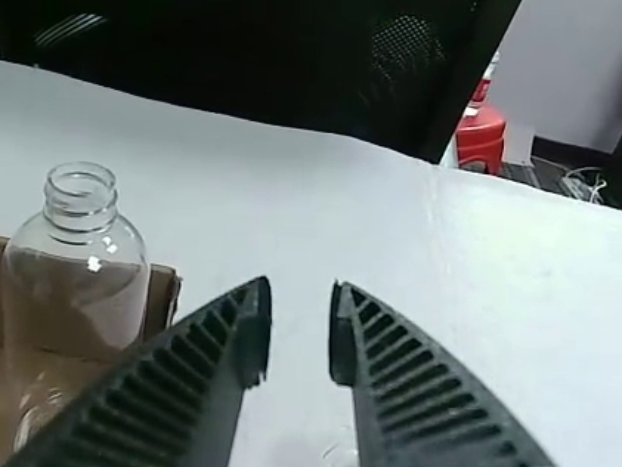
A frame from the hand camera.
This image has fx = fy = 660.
**Range to the spot at pixel (544,9)? I need it in cm. Roughly is fine.**
210cm

**Range to the spot at pixel (158,40)? I need it in cm. Roughly is fine.**
65cm

**Range to the spot at pixel (621,16)? I need it in cm. Roughly is fine.**
208cm

